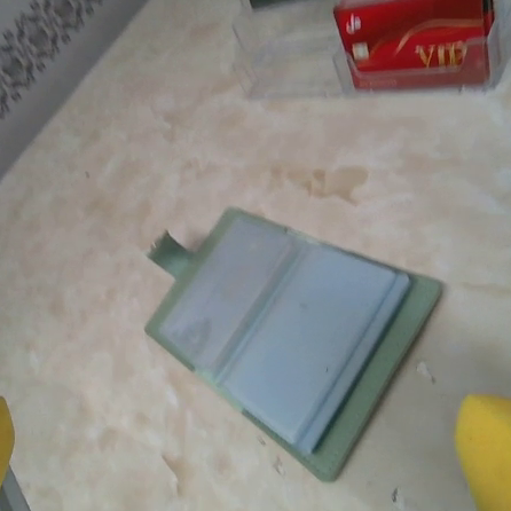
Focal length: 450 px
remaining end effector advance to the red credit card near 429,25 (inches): 8.5
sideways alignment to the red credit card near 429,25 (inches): right: 4.4
